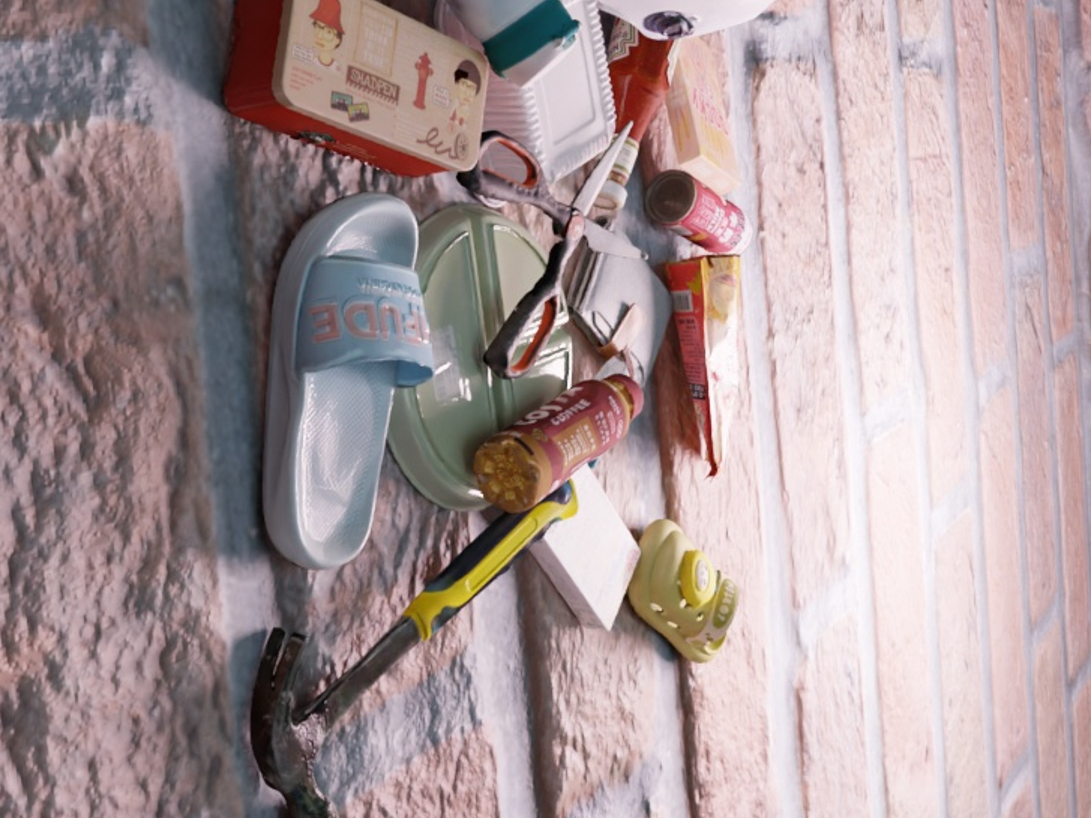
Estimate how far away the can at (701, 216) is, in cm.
130.9
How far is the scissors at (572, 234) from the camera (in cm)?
102.3
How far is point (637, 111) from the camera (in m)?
1.165
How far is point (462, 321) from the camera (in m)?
1.016
